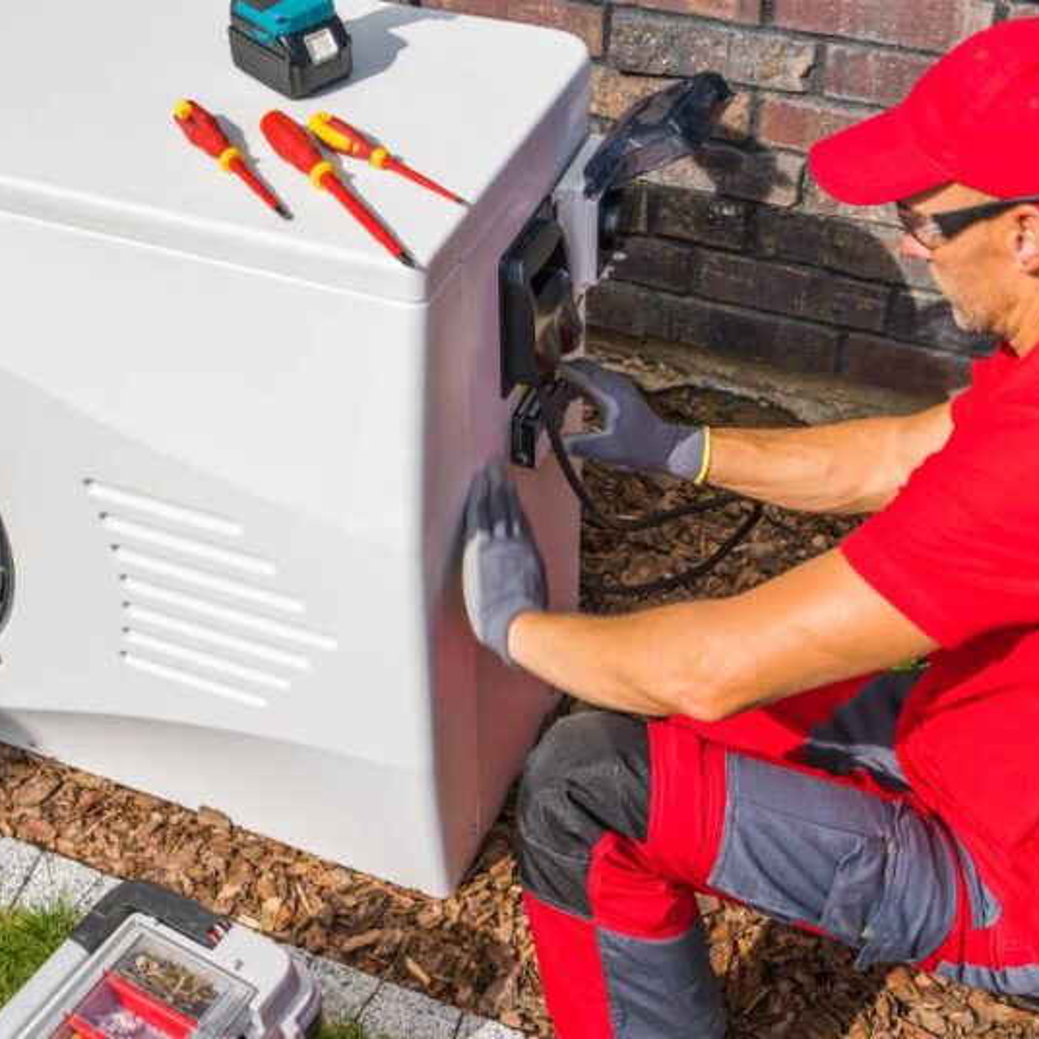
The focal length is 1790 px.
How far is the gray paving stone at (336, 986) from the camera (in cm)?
238.3
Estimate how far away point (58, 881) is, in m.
2.545
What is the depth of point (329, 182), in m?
1.867
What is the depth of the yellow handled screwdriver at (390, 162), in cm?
190.2
